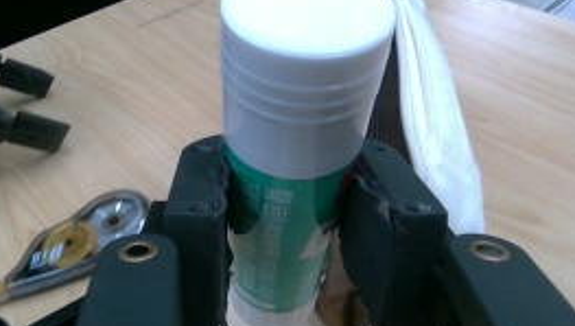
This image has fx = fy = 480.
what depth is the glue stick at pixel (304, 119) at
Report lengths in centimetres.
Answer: 7.5 centimetres
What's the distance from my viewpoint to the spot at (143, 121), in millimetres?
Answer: 362 millimetres
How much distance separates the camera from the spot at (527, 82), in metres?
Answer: 0.382 metres
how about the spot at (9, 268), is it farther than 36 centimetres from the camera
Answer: No
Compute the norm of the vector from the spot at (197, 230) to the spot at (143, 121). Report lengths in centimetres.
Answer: 30.9 centimetres
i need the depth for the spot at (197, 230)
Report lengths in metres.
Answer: 0.073 metres
